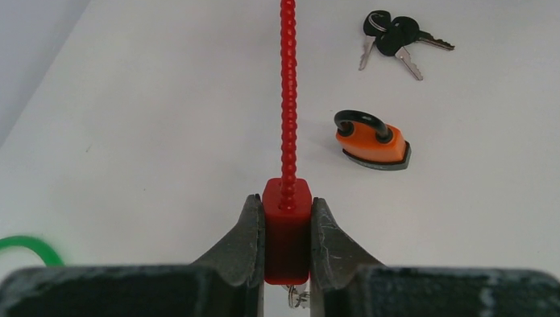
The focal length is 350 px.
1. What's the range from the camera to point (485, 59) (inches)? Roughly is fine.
10 inches
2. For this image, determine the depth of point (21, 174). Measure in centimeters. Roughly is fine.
45 centimeters
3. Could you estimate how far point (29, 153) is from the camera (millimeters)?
457 millimeters
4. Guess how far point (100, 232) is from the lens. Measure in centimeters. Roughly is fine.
36 centimeters
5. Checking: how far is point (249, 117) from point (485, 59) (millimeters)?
195 millimeters
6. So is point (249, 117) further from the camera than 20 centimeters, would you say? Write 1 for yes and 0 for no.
1
